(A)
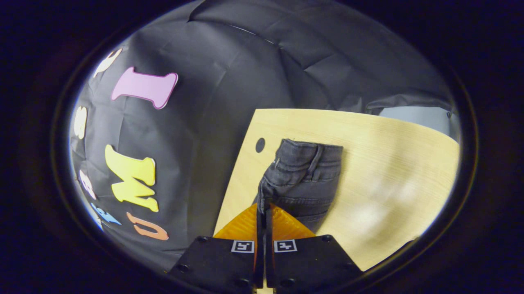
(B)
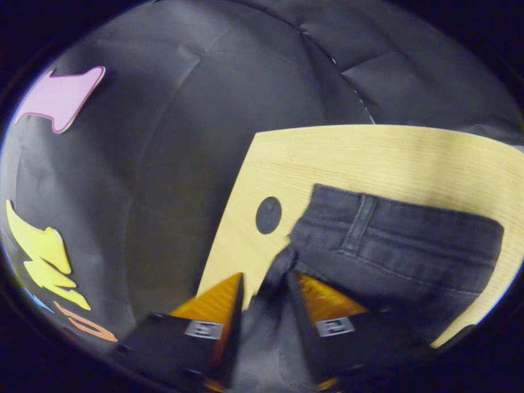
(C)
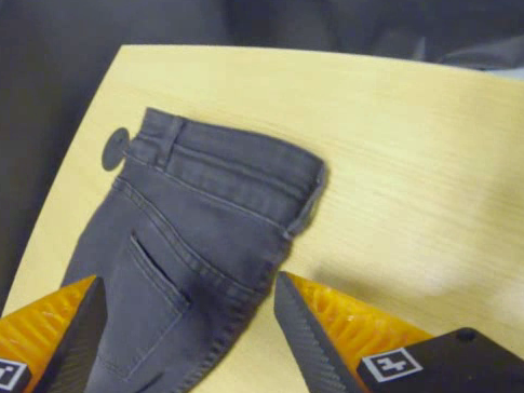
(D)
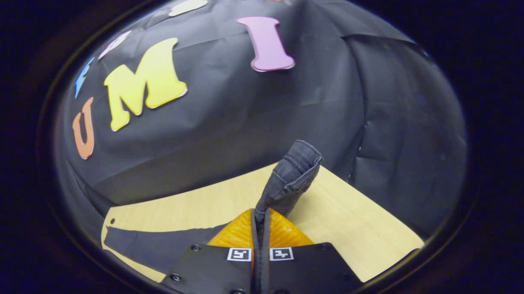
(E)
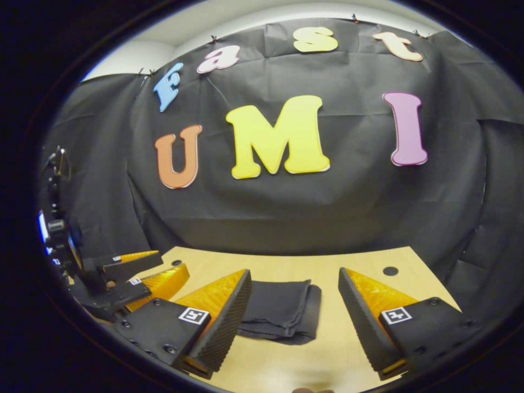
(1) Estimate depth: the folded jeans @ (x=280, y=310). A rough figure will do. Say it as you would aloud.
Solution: three hundred fifty-five millimetres
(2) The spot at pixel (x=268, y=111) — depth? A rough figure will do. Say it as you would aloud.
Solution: five hundred forty-eight millimetres
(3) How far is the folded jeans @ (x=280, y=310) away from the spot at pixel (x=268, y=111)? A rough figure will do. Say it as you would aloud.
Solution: six hundred ninety-five millimetres
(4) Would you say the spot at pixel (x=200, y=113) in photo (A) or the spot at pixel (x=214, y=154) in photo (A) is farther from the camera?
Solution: the spot at pixel (x=214, y=154) in photo (A)
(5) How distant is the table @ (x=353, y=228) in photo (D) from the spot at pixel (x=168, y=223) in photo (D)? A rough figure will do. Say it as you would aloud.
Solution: four hundred ninety-six millimetres
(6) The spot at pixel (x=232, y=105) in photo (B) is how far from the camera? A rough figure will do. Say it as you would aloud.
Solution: three hundred twenty-seven millimetres
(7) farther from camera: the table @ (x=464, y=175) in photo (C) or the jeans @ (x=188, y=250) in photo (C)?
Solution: the jeans
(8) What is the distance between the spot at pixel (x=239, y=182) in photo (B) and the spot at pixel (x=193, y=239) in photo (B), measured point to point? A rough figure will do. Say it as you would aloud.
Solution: one hundred sixty-seven millimetres
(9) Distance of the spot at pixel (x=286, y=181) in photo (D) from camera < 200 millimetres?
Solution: yes
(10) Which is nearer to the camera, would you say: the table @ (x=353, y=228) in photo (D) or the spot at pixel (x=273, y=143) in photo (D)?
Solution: the table @ (x=353, y=228) in photo (D)
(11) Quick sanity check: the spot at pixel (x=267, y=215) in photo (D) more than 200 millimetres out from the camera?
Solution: no
